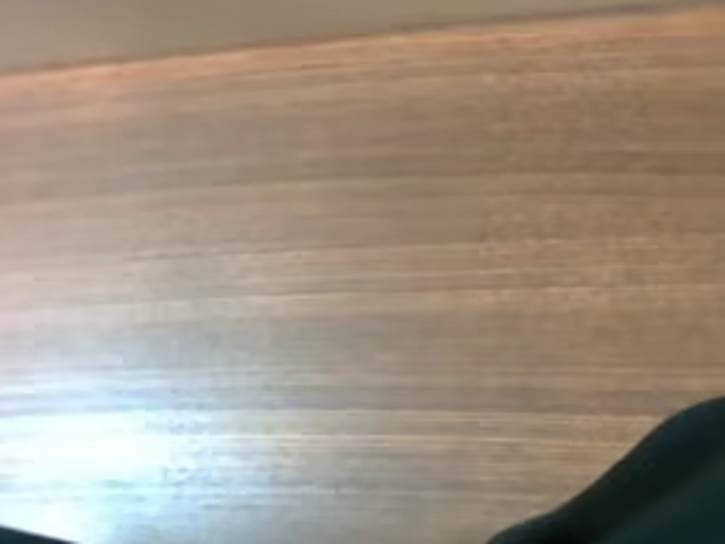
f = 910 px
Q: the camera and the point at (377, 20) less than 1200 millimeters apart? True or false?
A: True.
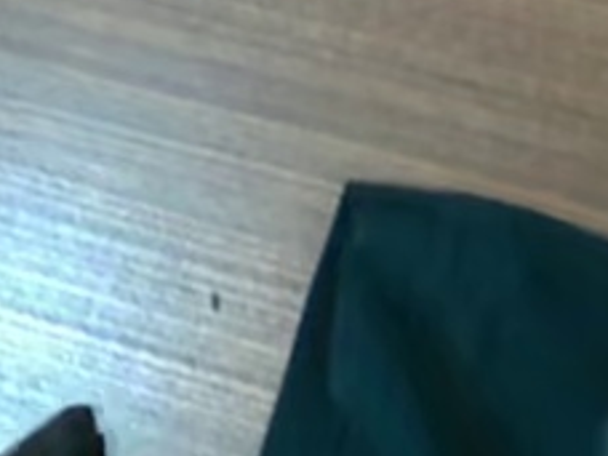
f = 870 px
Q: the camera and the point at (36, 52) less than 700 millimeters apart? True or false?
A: True.
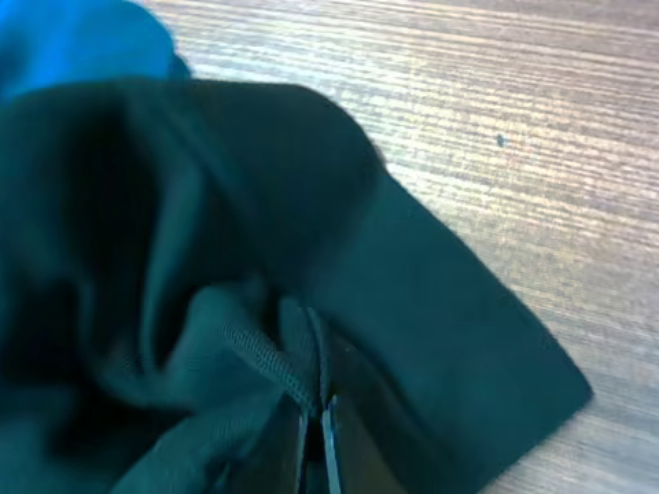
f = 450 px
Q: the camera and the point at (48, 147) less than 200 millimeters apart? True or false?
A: True.
